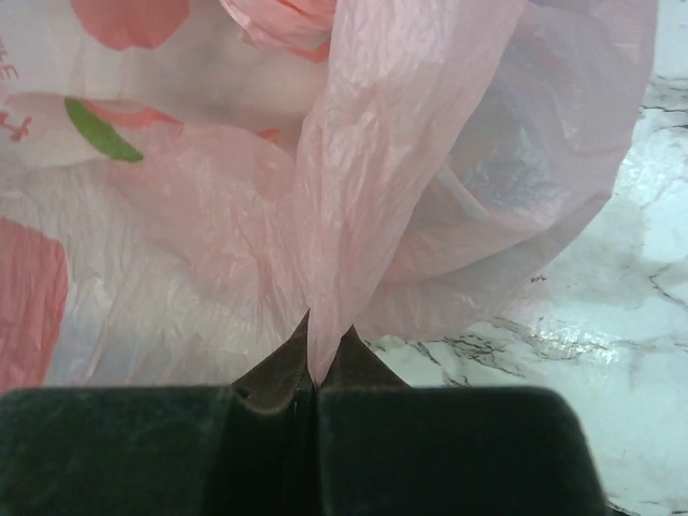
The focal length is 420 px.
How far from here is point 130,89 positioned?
1.091ft

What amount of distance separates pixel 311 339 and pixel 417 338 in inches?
5.28

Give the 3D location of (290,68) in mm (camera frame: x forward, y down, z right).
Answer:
(318, -145, -42)

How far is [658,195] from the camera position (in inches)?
7.60

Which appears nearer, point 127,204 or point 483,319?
point 483,319

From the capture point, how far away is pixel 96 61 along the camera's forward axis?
1.051 feet

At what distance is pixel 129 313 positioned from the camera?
1.087ft

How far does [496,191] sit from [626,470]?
0.572ft

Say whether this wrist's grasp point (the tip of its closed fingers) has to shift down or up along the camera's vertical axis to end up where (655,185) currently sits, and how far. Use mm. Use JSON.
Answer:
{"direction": "up", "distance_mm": 54}

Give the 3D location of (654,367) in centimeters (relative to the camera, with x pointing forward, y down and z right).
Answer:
(20.3, 5.2, 15.0)

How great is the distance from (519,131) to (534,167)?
0.026 m

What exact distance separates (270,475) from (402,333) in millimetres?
185

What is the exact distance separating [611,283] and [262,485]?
0.677 feet

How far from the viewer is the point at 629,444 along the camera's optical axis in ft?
0.692

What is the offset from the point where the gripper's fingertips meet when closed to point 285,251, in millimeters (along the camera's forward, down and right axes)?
(164, -27, -39)

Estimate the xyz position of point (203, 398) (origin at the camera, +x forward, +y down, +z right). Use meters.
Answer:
(0.034, 0.011, -0.011)

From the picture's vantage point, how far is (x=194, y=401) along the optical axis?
3.3cm

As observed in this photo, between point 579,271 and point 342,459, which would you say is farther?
point 579,271

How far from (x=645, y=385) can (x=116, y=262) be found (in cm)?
36.0

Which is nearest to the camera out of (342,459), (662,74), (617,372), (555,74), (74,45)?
(342,459)

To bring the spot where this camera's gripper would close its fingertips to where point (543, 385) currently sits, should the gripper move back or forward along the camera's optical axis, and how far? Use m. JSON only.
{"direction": "forward", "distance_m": 0.069}

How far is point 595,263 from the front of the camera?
0.669ft

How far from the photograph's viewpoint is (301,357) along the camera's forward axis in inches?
3.81

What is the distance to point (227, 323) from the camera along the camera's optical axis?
32.2 cm

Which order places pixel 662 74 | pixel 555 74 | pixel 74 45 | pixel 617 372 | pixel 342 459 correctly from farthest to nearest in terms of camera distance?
1. pixel 74 45
2. pixel 555 74
3. pixel 617 372
4. pixel 662 74
5. pixel 342 459

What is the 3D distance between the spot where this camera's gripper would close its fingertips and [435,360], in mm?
105
